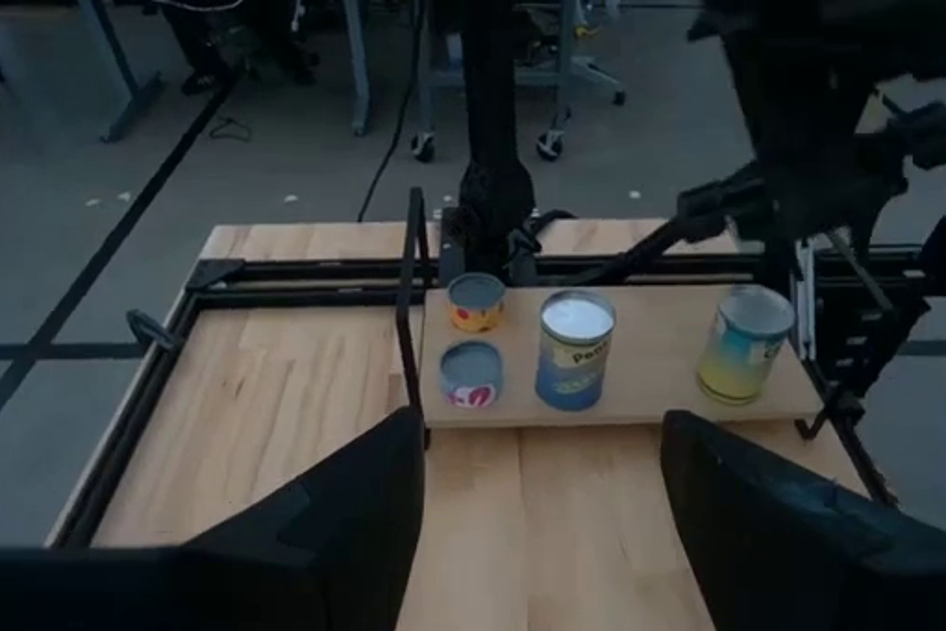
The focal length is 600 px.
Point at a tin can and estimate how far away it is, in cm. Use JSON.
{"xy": [578, 317], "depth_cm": 53.7}
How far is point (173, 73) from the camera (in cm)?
332.5
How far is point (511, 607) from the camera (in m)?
0.495
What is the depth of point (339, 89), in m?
3.326
